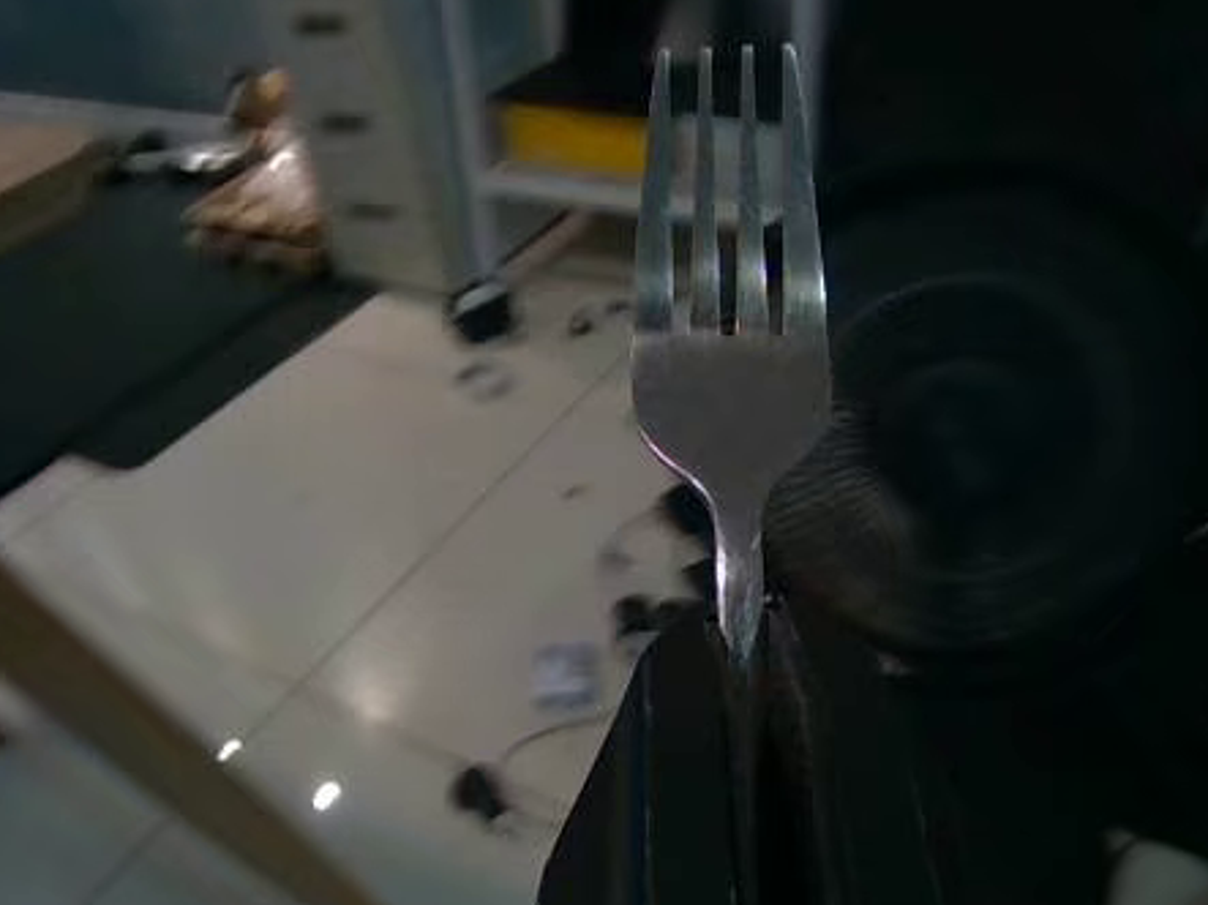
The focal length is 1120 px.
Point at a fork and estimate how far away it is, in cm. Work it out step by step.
Location: (729, 374)
Edge pixels: (630, 371), (826, 358)
Size in pixels = √((826 − 630)² + (371 − 358)²) = 196 px
Real size ≈ 2.3 cm
Distance = focal length × real size / size in pixels = 1120 × 2.3 / 196 = 13.1 cm
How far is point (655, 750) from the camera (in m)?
0.081
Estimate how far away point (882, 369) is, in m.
0.650
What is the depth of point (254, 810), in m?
0.685
